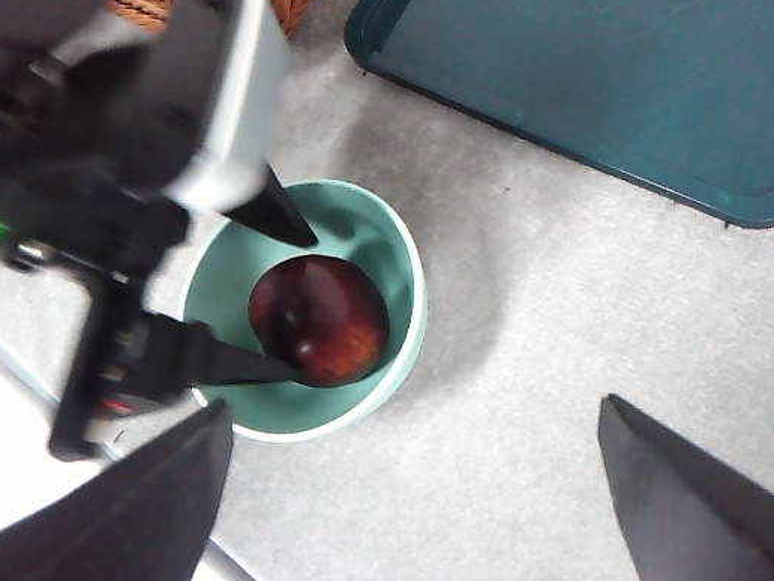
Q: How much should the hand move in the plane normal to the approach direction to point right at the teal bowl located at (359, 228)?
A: 2.7 centimetres left; 3.2 centimetres down
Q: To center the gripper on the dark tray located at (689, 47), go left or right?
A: Right
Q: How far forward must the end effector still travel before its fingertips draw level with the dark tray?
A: Roughly 24.7 centimetres
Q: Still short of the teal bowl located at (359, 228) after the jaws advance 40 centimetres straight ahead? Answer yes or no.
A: No
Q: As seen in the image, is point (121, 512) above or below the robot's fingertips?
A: Below
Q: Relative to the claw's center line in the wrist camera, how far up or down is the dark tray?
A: 4.7 centimetres up
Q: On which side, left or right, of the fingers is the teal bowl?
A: Left
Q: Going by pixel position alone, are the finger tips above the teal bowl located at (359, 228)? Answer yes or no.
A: No
